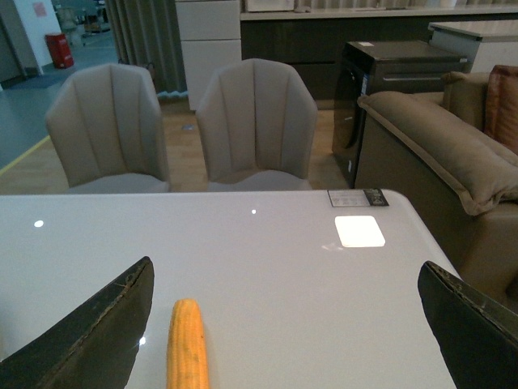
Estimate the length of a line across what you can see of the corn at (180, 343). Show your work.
True span ≈ 4.7 cm
Edges: (167, 343), (205, 343)
Apparent span = 205 − 167 = 38 px
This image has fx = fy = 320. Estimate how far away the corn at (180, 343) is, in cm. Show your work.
Distance from the camera = focal length × true span ÷ apparent span = 320 × 4.7 ÷ 38 = 39.6 cm
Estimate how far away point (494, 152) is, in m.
1.044
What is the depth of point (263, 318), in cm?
50.0
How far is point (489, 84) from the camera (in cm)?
133.2
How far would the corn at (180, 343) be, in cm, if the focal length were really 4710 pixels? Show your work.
Distance from the camera = focal length × true span ÷ apparent span = 4710 × 4.7 ÷ 38 = 582.6 cm
